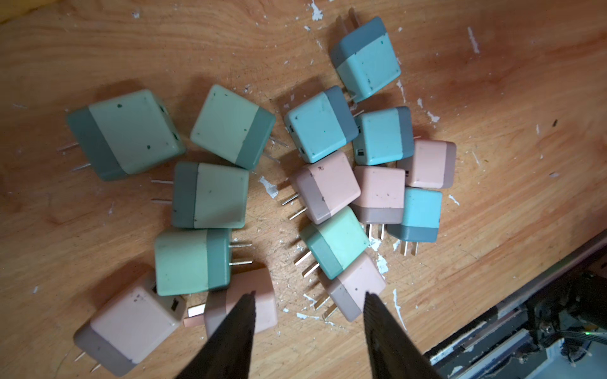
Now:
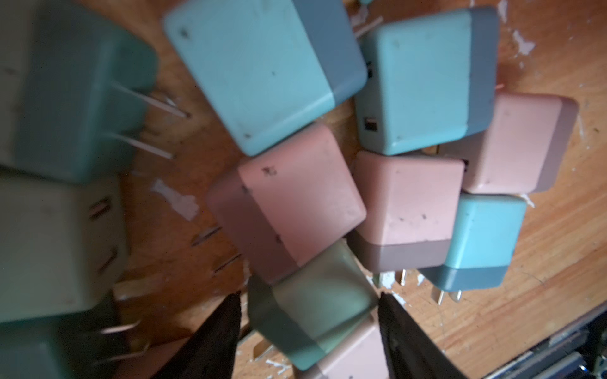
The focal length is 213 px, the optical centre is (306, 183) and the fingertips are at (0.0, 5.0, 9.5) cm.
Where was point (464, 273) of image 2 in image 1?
[414, 230]
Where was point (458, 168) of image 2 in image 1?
[401, 172]
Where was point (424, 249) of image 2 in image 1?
[389, 212]
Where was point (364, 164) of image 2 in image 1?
[358, 171]
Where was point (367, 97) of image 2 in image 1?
[358, 140]
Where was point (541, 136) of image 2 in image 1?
[440, 159]
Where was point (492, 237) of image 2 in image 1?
[425, 209]
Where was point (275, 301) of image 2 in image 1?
[319, 232]
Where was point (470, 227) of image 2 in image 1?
[413, 203]
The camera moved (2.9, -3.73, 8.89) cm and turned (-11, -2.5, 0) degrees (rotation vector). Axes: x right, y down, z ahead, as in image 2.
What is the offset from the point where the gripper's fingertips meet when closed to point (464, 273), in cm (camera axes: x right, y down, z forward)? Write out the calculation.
Match in image 1: (414, 230)
Lens distortion: small
Corrected for the turn = (414, 230) rotated by (11, 2.5, 0) degrees = (423, 189)
Shift in y = 189 − 273 = -84 px
Pixels from centre = 189 − 183 = 6 px
Depth = (focal length × move down − pixels from centre × move ahead) ÷ shift = (213 × (-3.73) − 6 × 8.89) ÷ (-84) = (-794.49 − 53.34) ÷ (-84) = -847.83 ÷ (-84) = 10.1 cm
Right of the camera ≈ 7.5 cm
Down from the camera ≈ 4.0 cm
From the fingertips = (right, down, depth) − fingertips = (7.5, 4.0, 10.1) − (0.0, 5.0, 9.5) = (7.5, -1.0, 0.6) cm
Is that point where the fingertips would close? no
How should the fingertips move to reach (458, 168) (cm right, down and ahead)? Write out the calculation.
Match in image 1: (401, 172)
Lens distortion: small
Corrected for the turn = (401, 172) rotated by (11, 2.5, 0) degrees = (415, 129)
Shift in x = 415 − 458 = -43 px
Pixels from centre = 415 − 306 = 109 px
Depth = (focal length × move right − pixels from centre × move ahead) ÷ shift = (213 × 2.9 − 109 × 8.89) ÷ (-43) = (617.7 − 969.01) ÷ (-43) = -351.31 ÷ (-43) = 8.2 cm
Right of the camera = (x − centre x) × depth ÷ focal length = (458 − 306) × 8.2 ÷ 213 = 5.9 cm
Down from the camera = (y − centre y) × depth ÷ focal length = (168 − 183) × 8.2 ÷ 213 = -0.6 cm
From the fingertips = (right, down, depth) − fingertips = (5.9, -0.6, 8.2) − (0.0, 5.0, 9.5) = (5.9, -5.6, -1.3) cm
Is that point where the fingertips would close? no
